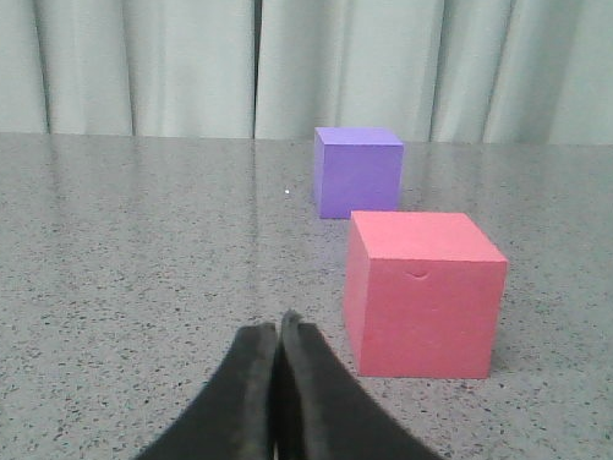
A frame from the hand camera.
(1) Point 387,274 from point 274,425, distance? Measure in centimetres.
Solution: Roughly 16.1 centimetres in a straight line.
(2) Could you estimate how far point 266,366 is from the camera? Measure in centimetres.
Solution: Roughly 10.1 centimetres from the viewpoint.
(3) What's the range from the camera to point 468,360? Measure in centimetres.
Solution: Maybe 27.6 centimetres.
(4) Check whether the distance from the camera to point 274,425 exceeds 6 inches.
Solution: No
